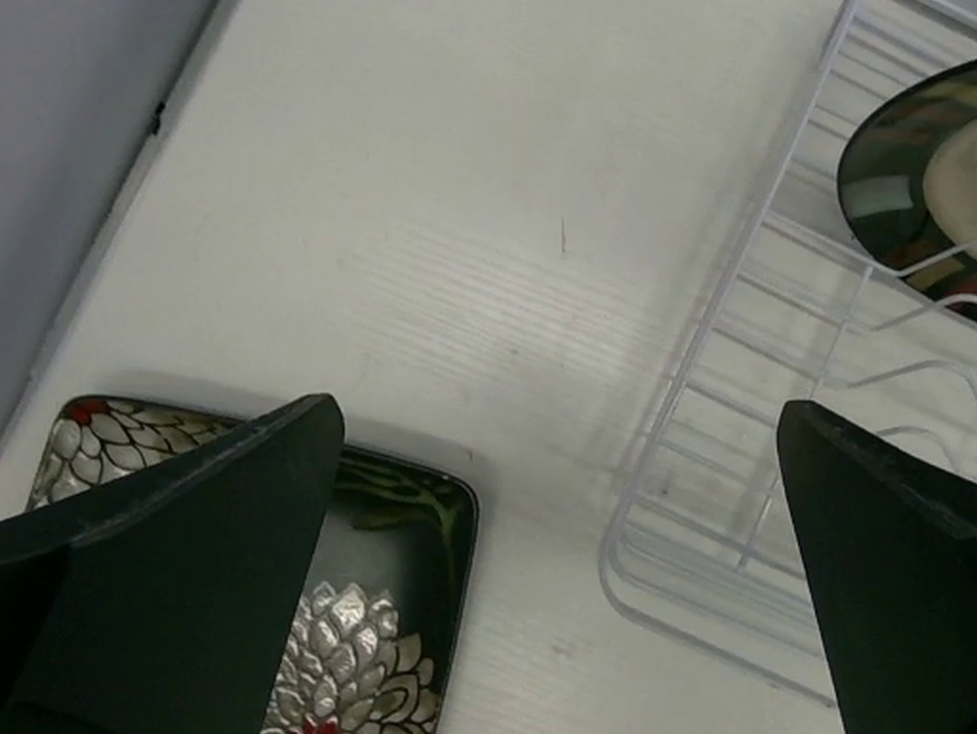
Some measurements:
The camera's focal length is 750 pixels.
Operator: Moving the rack at column 747, row 487 which way, left or right, would make it less off-centre in the picture?
(A) left (B) right
Robot: (A)
Operator: Suppose the picture is shown in a mirror. Does the rack at column 747, row 487 then appear on the left?
(A) yes (B) no
Robot: (A)
